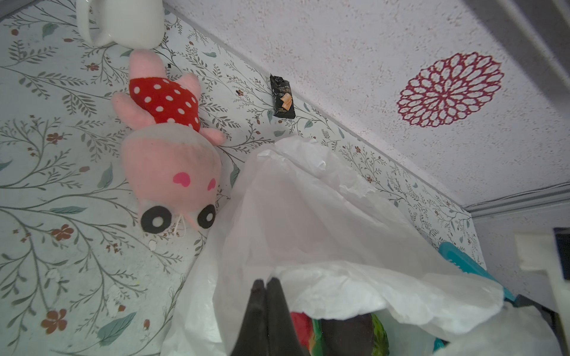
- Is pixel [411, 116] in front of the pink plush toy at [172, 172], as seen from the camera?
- no
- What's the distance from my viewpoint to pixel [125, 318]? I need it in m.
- 0.203 meters, roughly.
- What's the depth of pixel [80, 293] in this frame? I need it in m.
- 0.196 meters.
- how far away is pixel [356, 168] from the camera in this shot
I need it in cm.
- Around 46.0 centimeters.
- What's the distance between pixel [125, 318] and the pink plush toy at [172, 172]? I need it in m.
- That's roughly 0.150 meters.
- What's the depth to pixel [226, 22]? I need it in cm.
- 41.5 centimeters from the camera.
